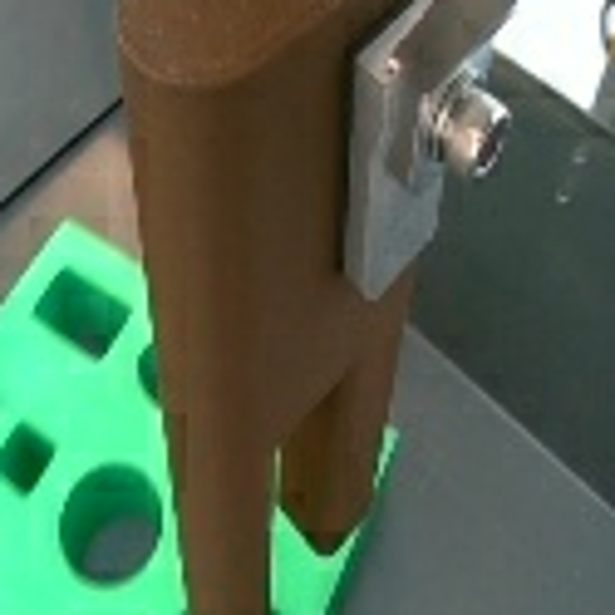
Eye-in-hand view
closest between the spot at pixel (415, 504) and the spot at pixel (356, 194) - the spot at pixel (356, 194)
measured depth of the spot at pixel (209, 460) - 0.15 m
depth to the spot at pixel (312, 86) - 0.11 m
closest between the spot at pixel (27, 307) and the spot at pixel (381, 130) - the spot at pixel (381, 130)
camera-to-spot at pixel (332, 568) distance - 0.38 m
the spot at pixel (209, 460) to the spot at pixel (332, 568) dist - 0.25 m
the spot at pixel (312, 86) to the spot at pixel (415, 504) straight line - 0.37 m
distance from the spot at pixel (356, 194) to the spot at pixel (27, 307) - 0.36 m
